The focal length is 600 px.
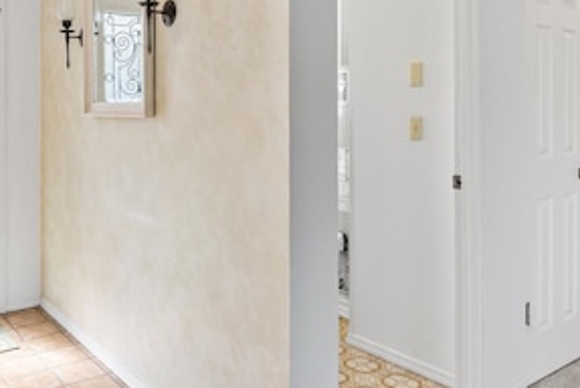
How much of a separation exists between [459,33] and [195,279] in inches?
56.7

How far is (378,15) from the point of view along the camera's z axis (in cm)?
302

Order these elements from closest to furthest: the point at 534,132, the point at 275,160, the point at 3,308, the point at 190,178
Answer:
the point at 275,160, the point at 190,178, the point at 534,132, the point at 3,308

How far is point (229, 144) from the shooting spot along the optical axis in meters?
2.06

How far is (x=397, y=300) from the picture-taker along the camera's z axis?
312 cm

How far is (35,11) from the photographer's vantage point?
3.53 meters

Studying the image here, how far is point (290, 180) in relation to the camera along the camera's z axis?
1.83 m

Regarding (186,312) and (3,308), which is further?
(3,308)

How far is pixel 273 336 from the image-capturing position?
1.94 meters

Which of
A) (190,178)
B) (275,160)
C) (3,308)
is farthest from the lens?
(3,308)

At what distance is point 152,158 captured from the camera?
8.17 ft

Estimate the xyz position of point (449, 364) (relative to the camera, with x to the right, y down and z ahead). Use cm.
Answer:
(70, 76, 294)

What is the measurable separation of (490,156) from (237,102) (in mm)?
1129

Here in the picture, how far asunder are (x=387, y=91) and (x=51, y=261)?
224 centimetres

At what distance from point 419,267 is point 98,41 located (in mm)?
1907

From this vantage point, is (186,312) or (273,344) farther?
(186,312)

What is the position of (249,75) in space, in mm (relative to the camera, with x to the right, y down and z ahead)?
(-139, -393, 1937)

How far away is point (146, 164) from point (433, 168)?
1324 mm

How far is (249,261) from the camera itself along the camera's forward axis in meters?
2.02

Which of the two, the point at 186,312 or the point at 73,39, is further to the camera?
the point at 73,39

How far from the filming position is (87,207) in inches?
122

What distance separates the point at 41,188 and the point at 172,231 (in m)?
1.71

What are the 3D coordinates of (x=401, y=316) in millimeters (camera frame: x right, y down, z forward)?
(524, 581, 3112)
